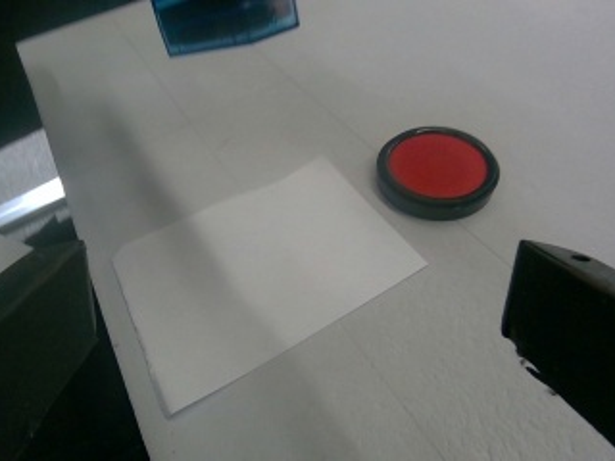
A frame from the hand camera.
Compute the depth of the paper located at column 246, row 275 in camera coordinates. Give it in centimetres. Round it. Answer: 23 centimetres
